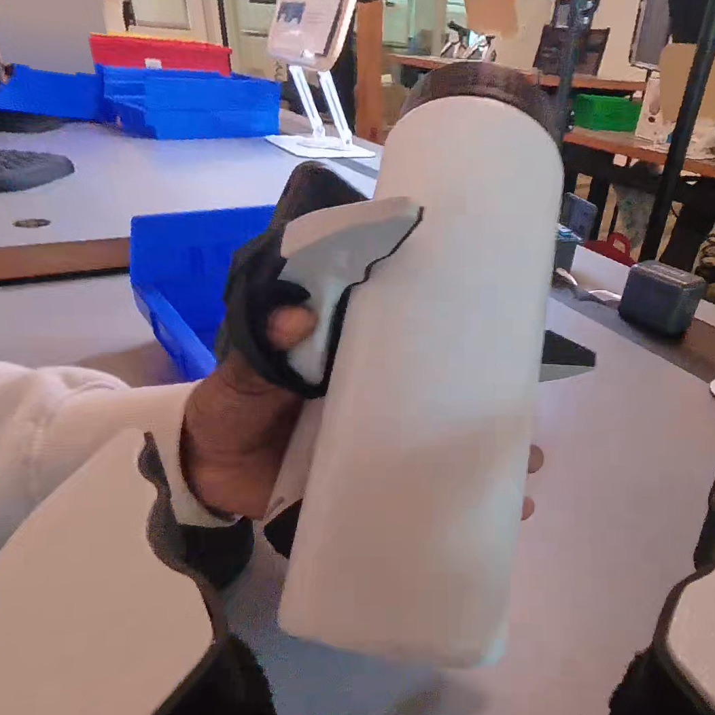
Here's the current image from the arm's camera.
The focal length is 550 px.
(1) The desk at <670, 469> and the dark box at <662, 298>: which one is nearer to the camera?
Solution: the desk
(2) In three-dimensional space, how far apart are the dark box at <662, 298> and the desk at <670, 469>? (Unit: cm)
Solution: 26.1 cm
(3) Which has the larger depth value, the spot at pixel <609, 554> or the spot at pixel <447, 253>?
Solution: the spot at pixel <609, 554>
(4) please estimate depth for the spot at pixel <262, 659>
(Unit: cm)
Solution: 25.0 cm
